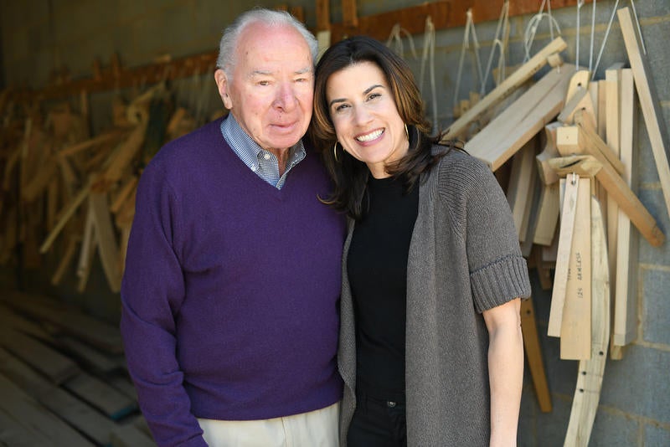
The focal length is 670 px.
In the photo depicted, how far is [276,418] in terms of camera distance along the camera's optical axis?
1.70m

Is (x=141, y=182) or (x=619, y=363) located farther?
(x=619, y=363)

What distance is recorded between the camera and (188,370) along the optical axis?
167cm

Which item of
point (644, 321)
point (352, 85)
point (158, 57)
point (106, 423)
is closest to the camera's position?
point (352, 85)

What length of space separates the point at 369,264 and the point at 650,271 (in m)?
0.92

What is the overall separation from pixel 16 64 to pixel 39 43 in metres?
0.53

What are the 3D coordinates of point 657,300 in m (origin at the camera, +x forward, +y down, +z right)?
(1.98, 0.23, 0.95)

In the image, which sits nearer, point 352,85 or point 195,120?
point 352,85

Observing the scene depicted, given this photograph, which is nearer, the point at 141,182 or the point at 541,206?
the point at 141,182

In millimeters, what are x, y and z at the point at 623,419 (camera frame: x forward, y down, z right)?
(2088, 610, 896)

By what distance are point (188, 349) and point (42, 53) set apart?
16.0ft

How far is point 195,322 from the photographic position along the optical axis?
65.4 inches

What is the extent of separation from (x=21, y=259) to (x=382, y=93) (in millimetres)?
5692

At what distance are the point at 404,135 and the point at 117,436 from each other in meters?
2.39

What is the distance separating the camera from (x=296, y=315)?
167cm

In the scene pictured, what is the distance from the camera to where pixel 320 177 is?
1.83 m

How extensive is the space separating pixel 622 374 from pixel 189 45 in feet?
9.91

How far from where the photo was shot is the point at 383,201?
5.53 feet

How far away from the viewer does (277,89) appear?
167 cm

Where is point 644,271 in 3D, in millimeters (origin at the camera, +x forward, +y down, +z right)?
(2000, 143, 920)

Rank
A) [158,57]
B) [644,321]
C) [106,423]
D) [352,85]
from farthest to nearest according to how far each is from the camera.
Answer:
[158,57] > [106,423] > [644,321] > [352,85]

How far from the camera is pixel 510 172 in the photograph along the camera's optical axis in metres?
2.22

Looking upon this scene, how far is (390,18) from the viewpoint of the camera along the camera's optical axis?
2682mm
